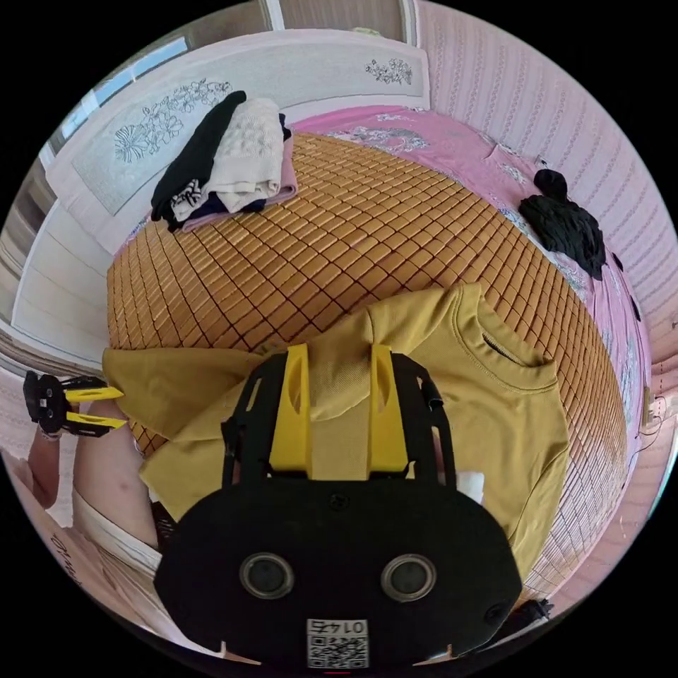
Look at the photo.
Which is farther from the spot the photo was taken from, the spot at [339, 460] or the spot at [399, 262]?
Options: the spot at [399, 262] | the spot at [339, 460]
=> the spot at [399, 262]
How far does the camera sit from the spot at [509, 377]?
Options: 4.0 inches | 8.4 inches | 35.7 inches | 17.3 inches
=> 8.4 inches
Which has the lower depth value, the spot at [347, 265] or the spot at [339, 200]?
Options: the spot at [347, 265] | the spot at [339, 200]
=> the spot at [347, 265]
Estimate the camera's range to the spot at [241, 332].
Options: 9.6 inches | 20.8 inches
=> 9.6 inches
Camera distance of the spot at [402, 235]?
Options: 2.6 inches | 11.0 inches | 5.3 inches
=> 11.0 inches
